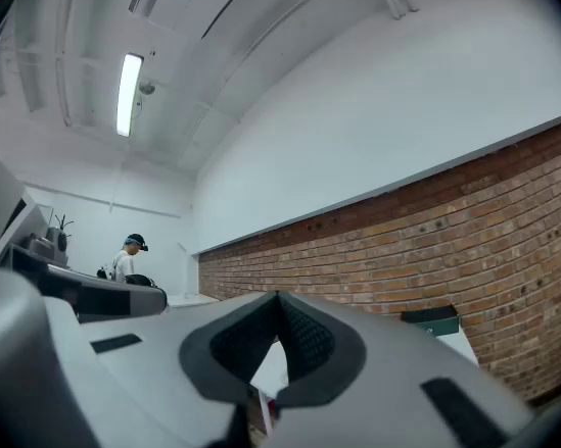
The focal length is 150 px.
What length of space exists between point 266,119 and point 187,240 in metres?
2.54

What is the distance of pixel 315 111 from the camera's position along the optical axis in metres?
0.98

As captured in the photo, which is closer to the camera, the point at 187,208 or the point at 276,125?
the point at 276,125

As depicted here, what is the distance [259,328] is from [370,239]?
865 mm

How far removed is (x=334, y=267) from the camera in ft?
2.97

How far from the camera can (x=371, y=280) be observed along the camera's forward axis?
746mm

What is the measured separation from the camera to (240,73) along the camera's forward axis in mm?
1358

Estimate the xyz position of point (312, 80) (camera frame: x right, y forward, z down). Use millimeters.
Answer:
(294, 1049, -1282)

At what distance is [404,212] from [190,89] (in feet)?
8.50

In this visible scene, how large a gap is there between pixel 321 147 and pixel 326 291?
915 millimetres

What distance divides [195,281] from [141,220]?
148.2cm

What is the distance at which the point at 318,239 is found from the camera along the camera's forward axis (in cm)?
101.7

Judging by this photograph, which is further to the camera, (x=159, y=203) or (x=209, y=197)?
(x=159, y=203)

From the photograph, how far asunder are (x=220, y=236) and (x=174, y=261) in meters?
1.54

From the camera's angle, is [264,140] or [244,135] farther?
[244,135]

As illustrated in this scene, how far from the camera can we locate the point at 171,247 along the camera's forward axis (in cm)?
247.9

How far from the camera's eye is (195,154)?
2562 millimetres

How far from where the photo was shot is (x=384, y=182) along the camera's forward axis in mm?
639

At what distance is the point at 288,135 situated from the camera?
115.5cm

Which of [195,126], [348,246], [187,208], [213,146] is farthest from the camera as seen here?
[187,208]

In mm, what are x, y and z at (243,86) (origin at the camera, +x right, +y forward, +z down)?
(-461, 1518, -1754)

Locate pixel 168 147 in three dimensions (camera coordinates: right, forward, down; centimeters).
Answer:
(-208.4, 227.4, -140.5)

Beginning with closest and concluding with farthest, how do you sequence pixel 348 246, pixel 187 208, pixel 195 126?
pixel 348 246
pixel 195 126
pixel 187 208
